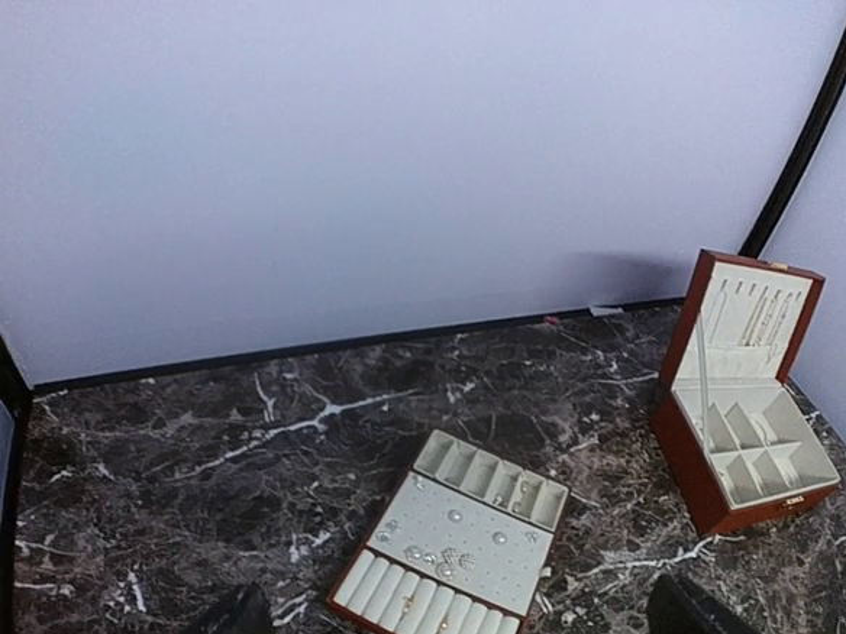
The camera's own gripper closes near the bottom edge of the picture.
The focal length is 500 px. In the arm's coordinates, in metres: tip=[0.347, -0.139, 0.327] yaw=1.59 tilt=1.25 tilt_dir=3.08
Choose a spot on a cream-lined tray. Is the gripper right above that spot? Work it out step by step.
Cream-lined tray: at (442, 578)
Spot straight below the gripper: below the picture
Offset right in the picture ≈ 0.055 m
Offset up in the picture ≈ 0.120 m
Picture right, in the arm's axes = (cos(yaw), sin(yaw)) = (cos(1.59), sin(1.59)) = (-0.019, 1.000)
Picture up, in the arm's axes = (-sin(yaw), cos(yaw)) = (-1.000, -0.019)
Move = offset right · picture right + offset up · picture up = 0.055 · (-0.019, 1.000) + 0.120 · (-1.000, -0.019) = (-0.121, 0.053) m
Goal = tip + move = (0.347, -0.139) + (-0.121, 0.053) = (0.226, -0.086) m
Distance to move = √((-0.121)² + 0.053²) = 0.132 m
Lined up (within 0.02 m)? 0.132 ≥ 0.02, so no
